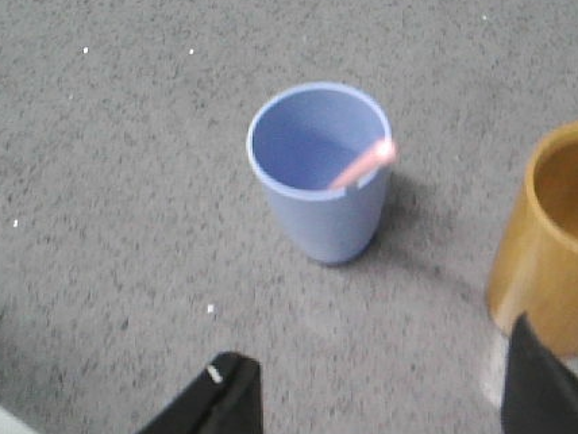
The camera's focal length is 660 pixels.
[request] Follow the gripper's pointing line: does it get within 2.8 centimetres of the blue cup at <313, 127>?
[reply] No.
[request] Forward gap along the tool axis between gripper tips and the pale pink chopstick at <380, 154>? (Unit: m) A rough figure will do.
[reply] Roughly 0.17 metres ahead of the tips.
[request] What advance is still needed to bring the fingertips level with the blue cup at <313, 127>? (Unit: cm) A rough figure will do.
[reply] 29 centimetres in the pointing direction.
